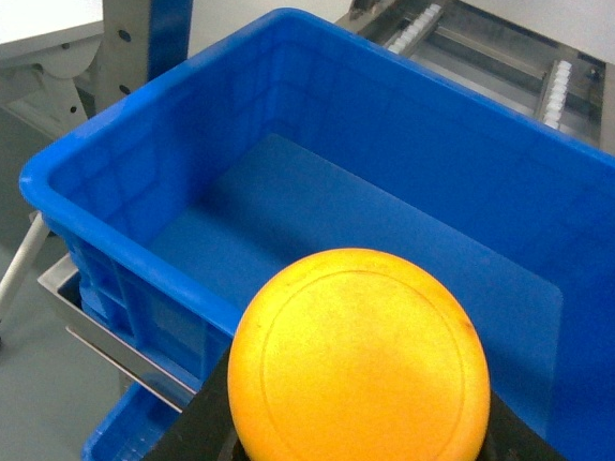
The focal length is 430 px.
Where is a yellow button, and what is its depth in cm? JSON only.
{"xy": [358, 354], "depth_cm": 6.5}
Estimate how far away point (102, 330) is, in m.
0.342
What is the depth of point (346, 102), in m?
0.433
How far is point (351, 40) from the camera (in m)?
0.400
